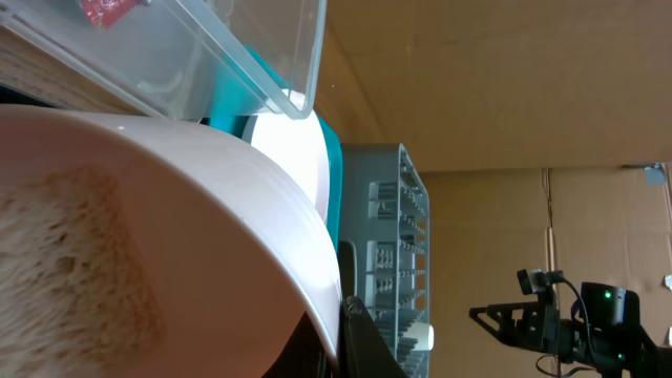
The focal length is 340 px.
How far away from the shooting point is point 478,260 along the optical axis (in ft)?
3.54

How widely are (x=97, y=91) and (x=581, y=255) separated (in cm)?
116.0

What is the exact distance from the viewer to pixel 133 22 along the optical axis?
0.21 meters

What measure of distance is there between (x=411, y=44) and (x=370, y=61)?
0.276 ft

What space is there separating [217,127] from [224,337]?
198 millimetres

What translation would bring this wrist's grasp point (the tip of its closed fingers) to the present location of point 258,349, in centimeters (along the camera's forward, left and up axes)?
(3.1, 2.8, -2.6)

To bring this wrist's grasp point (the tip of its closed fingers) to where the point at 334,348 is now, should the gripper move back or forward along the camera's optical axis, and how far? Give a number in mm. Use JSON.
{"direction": "back", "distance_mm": 29}

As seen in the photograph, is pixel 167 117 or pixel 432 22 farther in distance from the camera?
pixel 432 22

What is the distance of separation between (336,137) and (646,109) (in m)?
0.66

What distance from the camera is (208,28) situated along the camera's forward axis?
13.6 centimetres

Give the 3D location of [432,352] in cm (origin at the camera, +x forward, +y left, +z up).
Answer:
(107.1, -30.0, -51.3)

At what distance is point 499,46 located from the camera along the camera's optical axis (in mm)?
568

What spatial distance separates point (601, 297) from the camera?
1.705ft

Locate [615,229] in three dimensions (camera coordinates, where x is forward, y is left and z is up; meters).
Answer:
(0.947, -0.782, -0.111)

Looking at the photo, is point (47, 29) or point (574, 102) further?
point (574, 102)

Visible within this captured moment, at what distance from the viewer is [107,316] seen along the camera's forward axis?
0.12m

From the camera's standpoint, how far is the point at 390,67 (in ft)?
2.13

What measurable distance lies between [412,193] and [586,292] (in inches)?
12.79

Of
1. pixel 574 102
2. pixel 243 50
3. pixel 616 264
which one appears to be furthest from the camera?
pixel 616 264

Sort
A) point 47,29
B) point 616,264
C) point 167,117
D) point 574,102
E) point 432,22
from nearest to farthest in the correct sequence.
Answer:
point 47,29 < point 167,117 < point 432,22 < point 574,102 < point 616,264

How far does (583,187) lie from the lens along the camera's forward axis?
1.00 m

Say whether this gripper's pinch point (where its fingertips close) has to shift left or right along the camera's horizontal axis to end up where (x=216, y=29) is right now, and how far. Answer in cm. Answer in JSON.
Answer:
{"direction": "left", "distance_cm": 4.8}

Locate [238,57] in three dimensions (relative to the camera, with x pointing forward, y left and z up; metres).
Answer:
(0.150, 0.043, 0.058)

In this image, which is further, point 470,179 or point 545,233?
point 470,179

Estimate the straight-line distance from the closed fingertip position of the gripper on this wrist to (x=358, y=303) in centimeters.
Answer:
1.2

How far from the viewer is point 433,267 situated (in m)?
1.12

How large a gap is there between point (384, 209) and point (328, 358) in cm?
48.7
